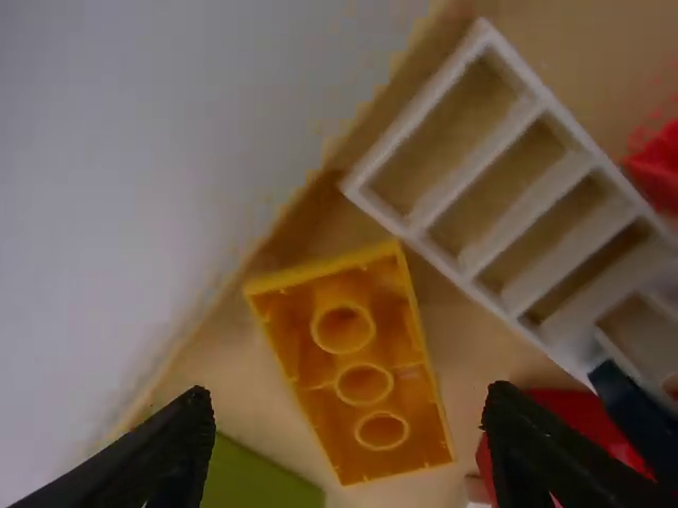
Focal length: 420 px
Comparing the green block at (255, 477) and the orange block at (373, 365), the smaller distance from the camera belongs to the orange block.
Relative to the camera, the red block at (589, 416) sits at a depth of 5 inches.
